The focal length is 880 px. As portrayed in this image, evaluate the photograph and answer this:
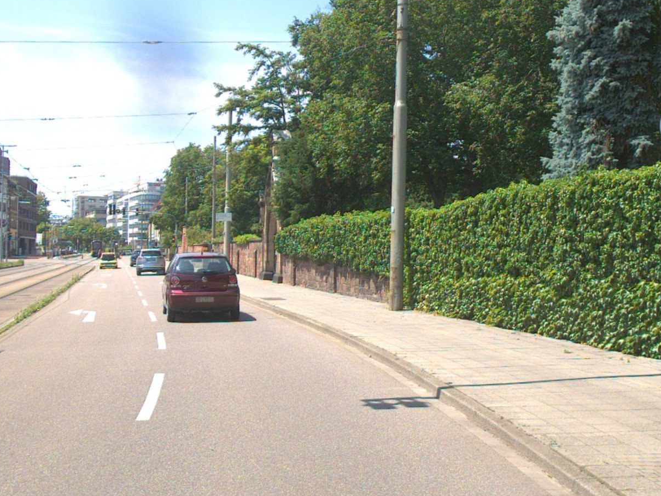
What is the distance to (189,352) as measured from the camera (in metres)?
13.6

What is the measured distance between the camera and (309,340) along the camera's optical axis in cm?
1517

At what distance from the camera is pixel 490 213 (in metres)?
16.3

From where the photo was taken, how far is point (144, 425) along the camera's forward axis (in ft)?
25.7

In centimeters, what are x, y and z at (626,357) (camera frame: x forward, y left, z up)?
(1177, -394, -139)

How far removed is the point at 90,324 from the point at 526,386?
12.6m

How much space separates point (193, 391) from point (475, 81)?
27048 millimetres

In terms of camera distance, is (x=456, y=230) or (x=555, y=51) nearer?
(x=555, y=51)

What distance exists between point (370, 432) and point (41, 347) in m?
9.12

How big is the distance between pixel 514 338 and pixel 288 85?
102 feet

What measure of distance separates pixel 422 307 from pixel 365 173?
38.6 ft

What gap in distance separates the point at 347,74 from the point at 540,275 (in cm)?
2097

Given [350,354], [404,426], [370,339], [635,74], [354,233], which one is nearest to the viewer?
[404,426]

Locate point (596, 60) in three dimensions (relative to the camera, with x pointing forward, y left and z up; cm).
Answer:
(1580, -474, 318)

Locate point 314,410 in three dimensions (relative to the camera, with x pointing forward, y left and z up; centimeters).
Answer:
(855, 15, -151)

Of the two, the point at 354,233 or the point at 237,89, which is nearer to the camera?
the point at 354,233

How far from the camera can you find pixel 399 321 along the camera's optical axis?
17.9 meters

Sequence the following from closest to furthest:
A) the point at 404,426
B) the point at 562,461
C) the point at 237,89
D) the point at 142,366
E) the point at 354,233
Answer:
the point at 562,461 < the point at 404,426 < the point at 142,366 < the point at 354,233 < the point at 237,89

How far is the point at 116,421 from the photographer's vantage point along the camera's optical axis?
310 inches

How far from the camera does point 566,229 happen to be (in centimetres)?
1364

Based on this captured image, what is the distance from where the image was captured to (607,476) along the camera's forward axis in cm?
568

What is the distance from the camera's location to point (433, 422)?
312 inches

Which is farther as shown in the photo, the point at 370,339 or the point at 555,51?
the point at 555,51
